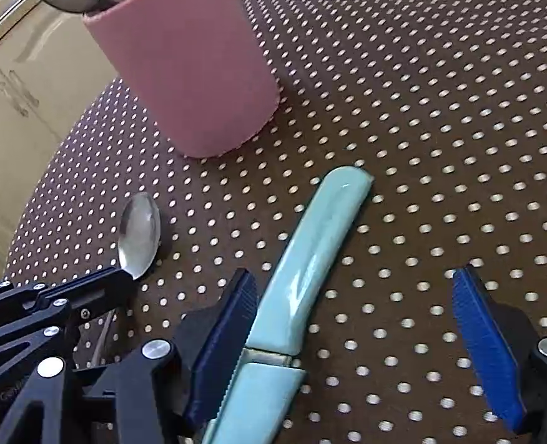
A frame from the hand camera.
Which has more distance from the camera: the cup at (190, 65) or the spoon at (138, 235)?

spoon

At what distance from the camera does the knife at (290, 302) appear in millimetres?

155

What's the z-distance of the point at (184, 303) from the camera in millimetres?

189

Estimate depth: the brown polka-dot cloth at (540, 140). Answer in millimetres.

151

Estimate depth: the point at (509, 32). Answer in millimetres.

191

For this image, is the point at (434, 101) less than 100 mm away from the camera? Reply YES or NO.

NO.

